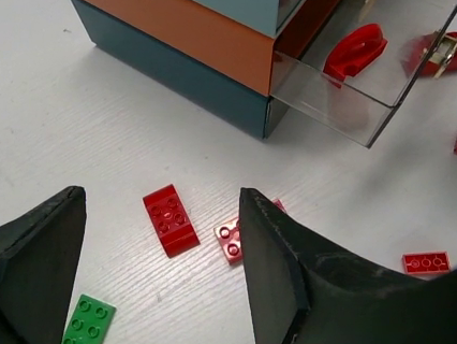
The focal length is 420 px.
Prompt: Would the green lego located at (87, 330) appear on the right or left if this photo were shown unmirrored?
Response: left

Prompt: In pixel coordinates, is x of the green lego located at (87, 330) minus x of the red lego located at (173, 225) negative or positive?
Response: negative

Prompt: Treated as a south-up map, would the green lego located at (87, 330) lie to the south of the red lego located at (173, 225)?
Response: no

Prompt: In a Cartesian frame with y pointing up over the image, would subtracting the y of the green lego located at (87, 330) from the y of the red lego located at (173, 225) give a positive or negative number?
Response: positive

